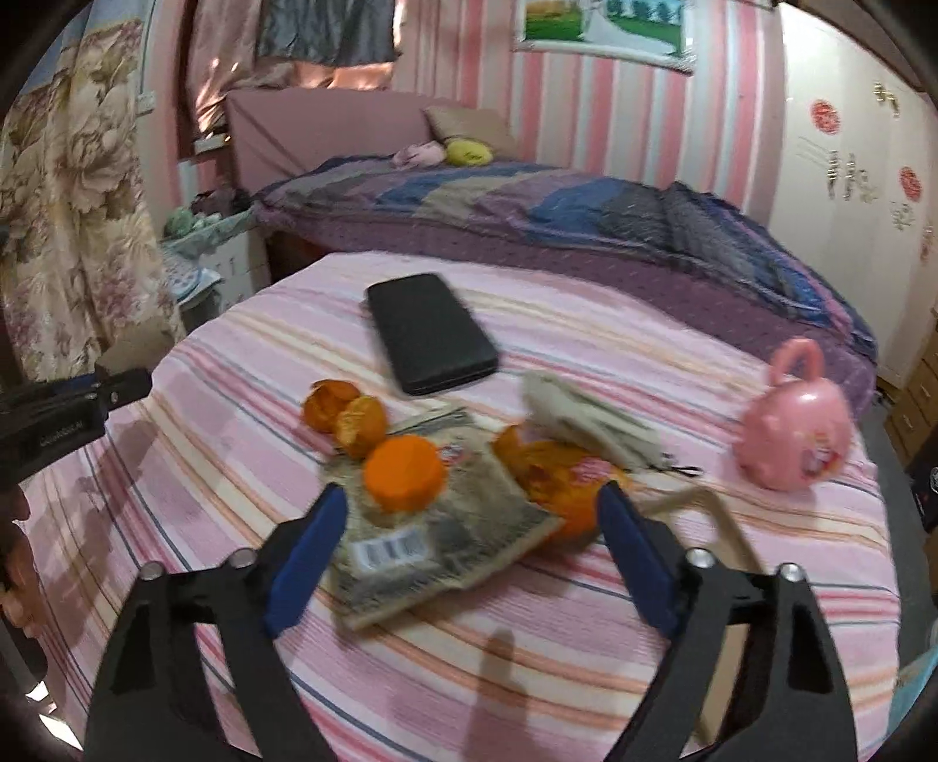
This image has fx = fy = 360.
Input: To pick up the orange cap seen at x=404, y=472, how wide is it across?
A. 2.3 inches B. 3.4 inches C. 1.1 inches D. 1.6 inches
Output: D
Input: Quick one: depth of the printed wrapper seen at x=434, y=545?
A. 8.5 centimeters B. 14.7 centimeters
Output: B
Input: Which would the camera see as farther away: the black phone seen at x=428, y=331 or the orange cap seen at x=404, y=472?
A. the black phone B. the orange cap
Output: A
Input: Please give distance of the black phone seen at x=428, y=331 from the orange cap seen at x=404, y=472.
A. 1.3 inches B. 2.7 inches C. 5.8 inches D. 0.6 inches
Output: C
